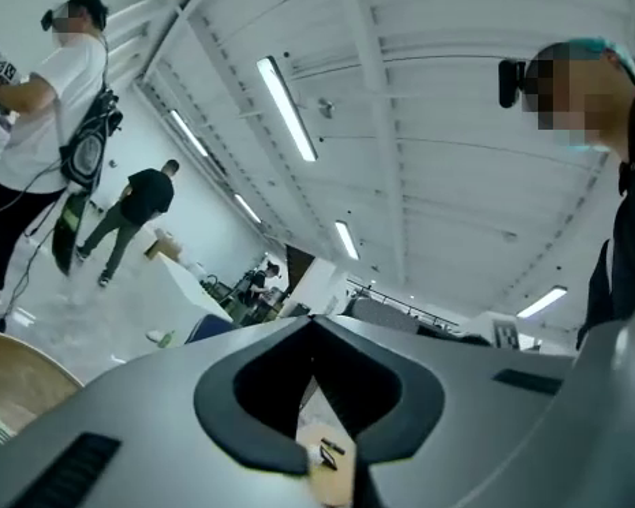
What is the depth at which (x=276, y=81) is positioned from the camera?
1.396 metres

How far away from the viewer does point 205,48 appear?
147.9cm

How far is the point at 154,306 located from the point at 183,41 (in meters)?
3.544

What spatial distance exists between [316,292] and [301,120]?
404.1cm

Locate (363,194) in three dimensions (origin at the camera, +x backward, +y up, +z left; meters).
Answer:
(-2.760, 0.812, -0.653)

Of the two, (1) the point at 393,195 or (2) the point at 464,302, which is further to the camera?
(2) the point at 464,302

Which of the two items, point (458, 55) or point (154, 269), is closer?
point (458, 55)

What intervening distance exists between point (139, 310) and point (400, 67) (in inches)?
137.63

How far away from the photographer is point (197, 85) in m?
2.334

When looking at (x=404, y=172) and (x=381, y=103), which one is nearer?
(x=381, y=103)

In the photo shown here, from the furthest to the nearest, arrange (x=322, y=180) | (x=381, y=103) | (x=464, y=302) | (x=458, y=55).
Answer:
1. (x=464, y=302)
2. (x=322, y=180)
3. (x=381, y=103)
4. (x=458, y=55)

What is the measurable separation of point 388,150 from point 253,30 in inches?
73.09

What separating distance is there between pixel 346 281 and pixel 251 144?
12.521 ft

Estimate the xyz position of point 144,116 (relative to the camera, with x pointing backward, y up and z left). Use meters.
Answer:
(-2.862, 2.677, 3.626)

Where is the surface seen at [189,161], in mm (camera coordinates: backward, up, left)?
(-3965, 2037, 2987)

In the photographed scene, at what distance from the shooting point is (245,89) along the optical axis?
205.9 centimetres

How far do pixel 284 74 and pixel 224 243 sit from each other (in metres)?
4.279

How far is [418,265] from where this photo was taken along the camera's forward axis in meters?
3.644

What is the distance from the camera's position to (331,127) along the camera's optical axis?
2015 millimetres

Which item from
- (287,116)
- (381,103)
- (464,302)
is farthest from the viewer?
(464,302)

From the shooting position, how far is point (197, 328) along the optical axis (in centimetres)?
111.3

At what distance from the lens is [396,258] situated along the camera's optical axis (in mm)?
3451

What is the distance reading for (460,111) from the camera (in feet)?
3.889
